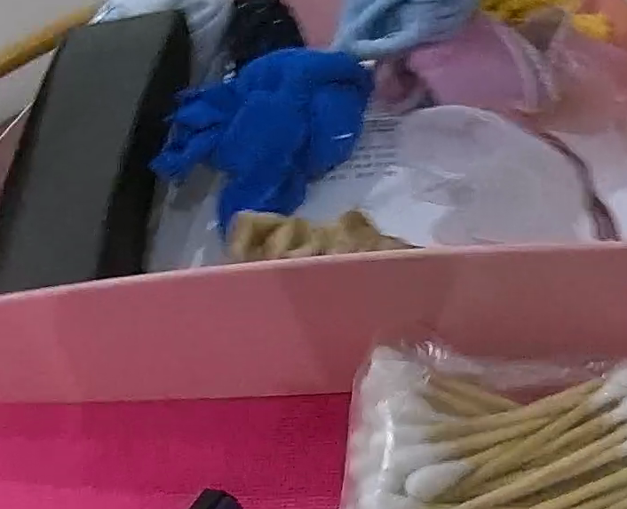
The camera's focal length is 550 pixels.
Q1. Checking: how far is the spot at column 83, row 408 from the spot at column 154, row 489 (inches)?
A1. 1.5 inches

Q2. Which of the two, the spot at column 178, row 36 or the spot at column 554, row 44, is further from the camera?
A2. The spot at column 178, row 36

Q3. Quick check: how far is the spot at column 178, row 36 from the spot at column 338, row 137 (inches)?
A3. 3.1 inches

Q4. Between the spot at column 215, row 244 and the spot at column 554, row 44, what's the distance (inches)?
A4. 5.1 inches

